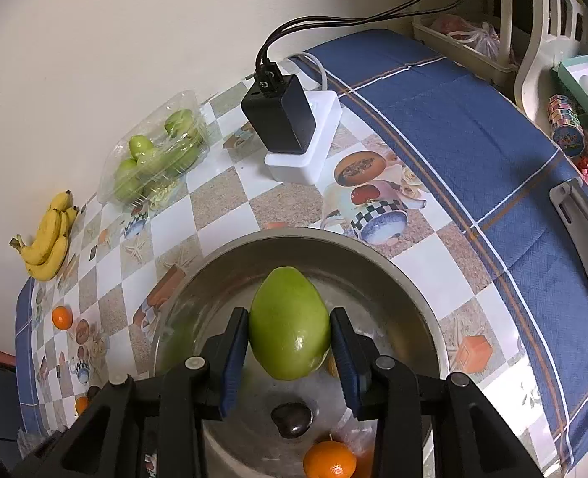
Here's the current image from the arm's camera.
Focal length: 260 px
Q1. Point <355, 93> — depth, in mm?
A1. 285 millimeters

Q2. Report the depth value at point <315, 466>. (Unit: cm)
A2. 12.1 centimeters

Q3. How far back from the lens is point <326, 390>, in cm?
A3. 16.9 centimeters

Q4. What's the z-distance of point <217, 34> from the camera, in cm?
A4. 30.3 centimeters

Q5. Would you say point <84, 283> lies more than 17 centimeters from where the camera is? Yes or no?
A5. yes

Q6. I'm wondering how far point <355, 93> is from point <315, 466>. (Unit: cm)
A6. 38.0 centimeters

